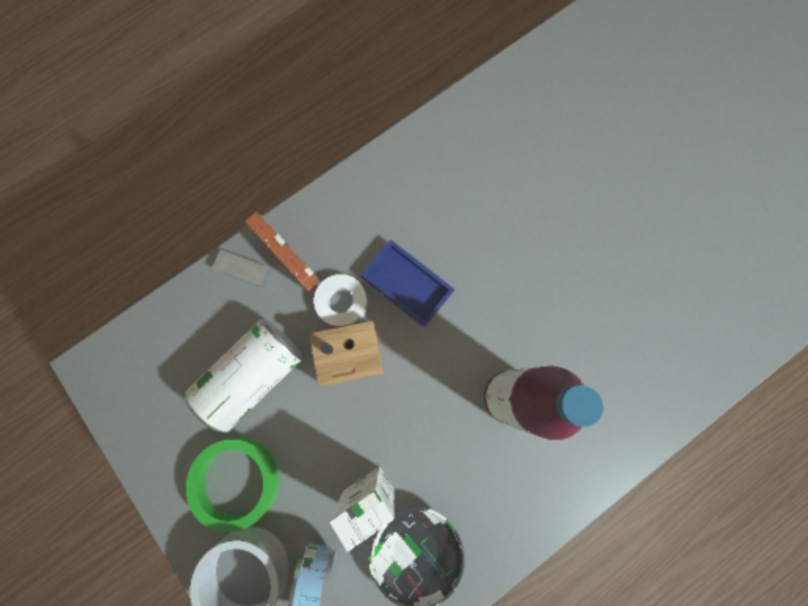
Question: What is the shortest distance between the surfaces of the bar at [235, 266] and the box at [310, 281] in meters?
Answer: 0.017

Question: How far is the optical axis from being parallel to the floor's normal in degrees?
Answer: 11

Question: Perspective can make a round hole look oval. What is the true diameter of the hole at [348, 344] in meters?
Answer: 0.013

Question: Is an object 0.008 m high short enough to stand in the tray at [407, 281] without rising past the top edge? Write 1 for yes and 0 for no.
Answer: 1

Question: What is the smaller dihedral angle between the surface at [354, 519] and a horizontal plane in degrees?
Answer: 1

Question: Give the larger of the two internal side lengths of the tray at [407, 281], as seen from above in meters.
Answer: 0.091

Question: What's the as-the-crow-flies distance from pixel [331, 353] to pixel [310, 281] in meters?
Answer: 0.092

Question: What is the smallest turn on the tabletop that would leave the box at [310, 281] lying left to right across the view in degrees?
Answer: 47

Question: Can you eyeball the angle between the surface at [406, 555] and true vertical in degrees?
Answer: 90

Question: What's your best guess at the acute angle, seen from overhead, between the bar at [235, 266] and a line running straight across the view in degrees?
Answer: 21

